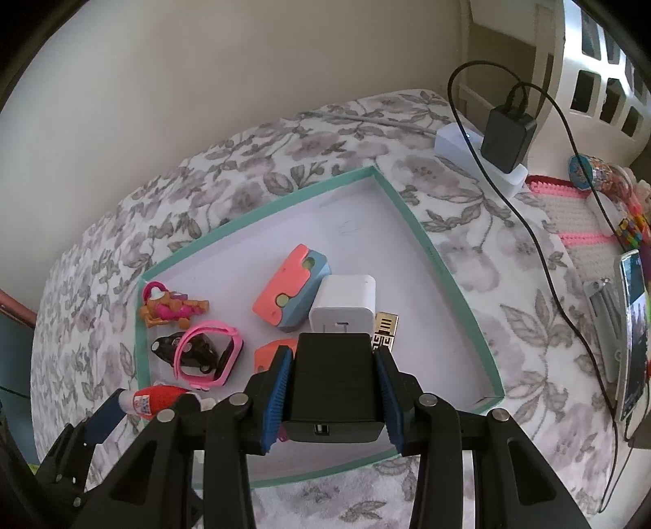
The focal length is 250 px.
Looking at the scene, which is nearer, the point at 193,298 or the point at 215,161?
the point at 193,298

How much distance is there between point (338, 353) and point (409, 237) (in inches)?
5.51

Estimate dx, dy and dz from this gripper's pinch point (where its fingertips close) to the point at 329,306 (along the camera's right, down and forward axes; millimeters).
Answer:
(-1, -24, 25)

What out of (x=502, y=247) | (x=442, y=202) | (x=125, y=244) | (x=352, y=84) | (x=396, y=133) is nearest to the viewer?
(x=502, y=247)

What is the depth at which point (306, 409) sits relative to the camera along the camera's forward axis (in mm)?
90

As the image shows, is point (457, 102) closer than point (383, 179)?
No

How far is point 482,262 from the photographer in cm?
19.2

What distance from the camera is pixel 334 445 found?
15.7cm

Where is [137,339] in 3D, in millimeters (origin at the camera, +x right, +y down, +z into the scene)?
(-200, 55, 199)

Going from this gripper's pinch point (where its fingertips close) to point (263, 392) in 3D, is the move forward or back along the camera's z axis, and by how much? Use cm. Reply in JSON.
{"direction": "back", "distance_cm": 4.7}

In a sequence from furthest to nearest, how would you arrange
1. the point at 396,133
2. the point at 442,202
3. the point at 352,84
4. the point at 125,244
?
the point at 352,84 → the point at 125,244 → the point at 396,133 → the point at 442,202

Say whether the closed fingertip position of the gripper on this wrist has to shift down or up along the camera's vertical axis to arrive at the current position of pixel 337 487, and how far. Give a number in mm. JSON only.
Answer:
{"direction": "down", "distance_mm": 114}

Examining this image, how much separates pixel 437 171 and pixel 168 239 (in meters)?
0.348

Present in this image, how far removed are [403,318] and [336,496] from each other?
151mm

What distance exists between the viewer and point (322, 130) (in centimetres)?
31.2

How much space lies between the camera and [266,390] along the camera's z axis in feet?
0.273

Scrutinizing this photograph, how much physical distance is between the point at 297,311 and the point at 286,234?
0.089 meters

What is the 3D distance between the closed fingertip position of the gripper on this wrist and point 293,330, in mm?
73

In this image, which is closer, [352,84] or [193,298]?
[193,298]

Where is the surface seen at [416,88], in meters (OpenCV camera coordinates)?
(0.170, -0.393, 0.360)

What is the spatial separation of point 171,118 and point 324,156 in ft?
1.113

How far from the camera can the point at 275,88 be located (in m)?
0.338

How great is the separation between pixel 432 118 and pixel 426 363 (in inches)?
13.43

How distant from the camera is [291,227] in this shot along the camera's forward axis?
0.242m

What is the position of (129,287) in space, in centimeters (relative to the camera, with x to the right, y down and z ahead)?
(-28.7, 0.0, 27.3)

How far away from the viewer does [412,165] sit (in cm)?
25.2

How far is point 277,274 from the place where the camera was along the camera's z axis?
0.655ft
